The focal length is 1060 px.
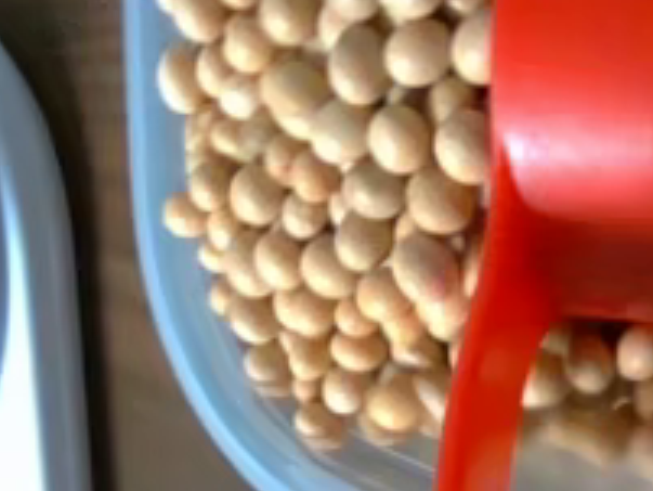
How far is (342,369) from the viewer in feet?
0.414

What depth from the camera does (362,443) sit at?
4.99 inches

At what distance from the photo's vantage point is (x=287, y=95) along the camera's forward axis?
12.3 centimetres

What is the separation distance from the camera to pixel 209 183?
0.440ft

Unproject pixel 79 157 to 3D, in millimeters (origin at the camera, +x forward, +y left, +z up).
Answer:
(296, 66, 23)

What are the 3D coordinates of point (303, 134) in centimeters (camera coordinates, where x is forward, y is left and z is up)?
(12.4, 0.2, 1.3)

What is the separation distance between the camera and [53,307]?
287 mm

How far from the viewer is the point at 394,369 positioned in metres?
0.122

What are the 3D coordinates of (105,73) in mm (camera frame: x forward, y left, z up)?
(283, 56, 44)

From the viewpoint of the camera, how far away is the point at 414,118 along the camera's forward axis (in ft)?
0.381

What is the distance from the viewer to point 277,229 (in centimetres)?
12.9

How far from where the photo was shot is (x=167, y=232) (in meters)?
0.142
